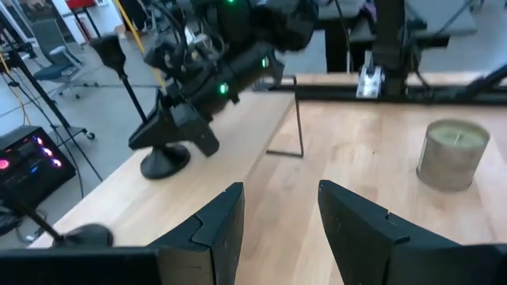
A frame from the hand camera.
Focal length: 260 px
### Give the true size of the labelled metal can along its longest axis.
~11.3 centimetres.

